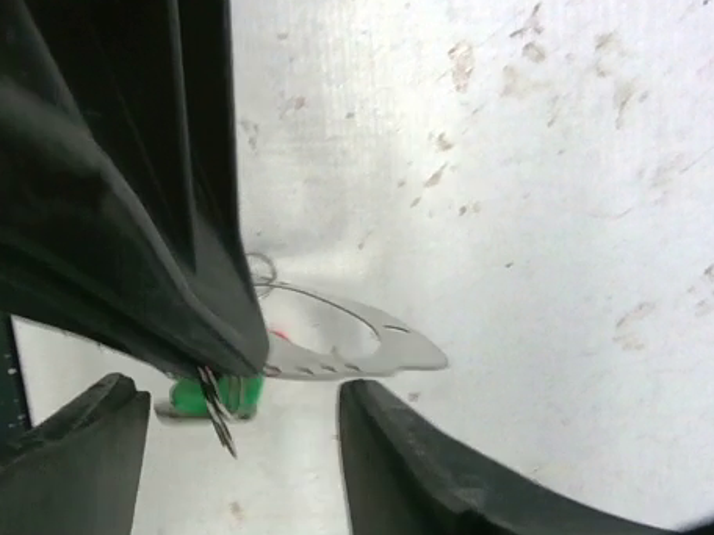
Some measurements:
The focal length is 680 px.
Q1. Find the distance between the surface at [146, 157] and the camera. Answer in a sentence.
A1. The distance from the camera to the surface at [146, 157] is 11 centimetres.

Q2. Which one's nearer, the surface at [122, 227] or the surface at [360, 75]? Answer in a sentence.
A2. Between the surface at [122, 227] and the surface at [360, 75], the lens is nearest to the surface at [122, 227].

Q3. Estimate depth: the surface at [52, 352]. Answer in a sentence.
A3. The picture puts the surface at [52, 352] at a depth of 32 centimetres.

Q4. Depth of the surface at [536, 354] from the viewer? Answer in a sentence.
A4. The surface at [536, 354] has a depth from the camera of 35 centimetres.

